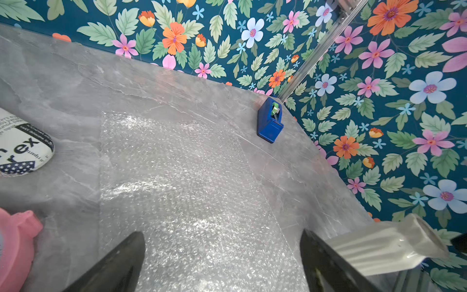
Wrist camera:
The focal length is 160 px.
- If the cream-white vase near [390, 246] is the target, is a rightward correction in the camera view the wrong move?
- No.
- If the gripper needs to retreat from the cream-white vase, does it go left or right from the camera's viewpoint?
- Left.
